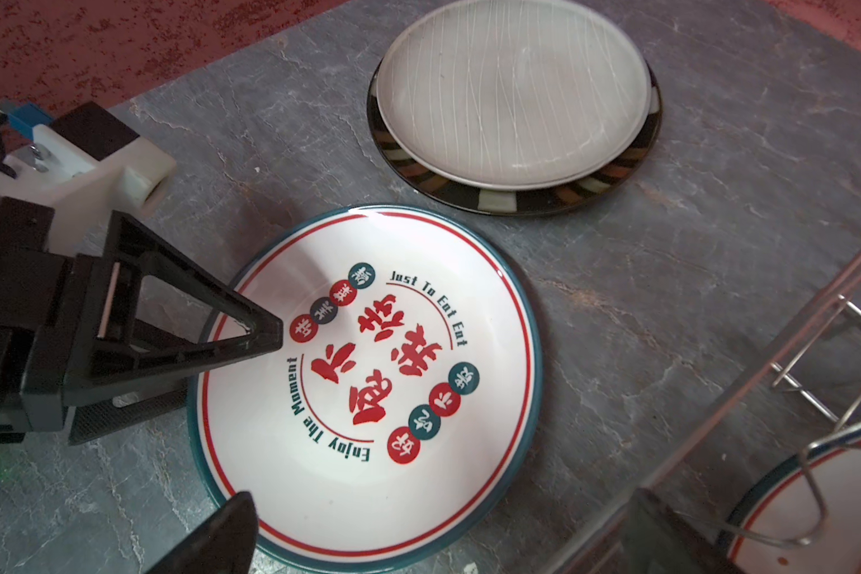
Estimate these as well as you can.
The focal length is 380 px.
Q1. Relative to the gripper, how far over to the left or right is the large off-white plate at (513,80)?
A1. That's 7.1 cm right.

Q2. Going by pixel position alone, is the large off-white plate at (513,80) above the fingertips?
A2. Yes.

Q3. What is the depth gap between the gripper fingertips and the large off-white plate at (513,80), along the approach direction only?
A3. Estimated 29.8 cm.

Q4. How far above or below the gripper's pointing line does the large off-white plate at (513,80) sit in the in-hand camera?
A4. Should be 10.0 cm up.

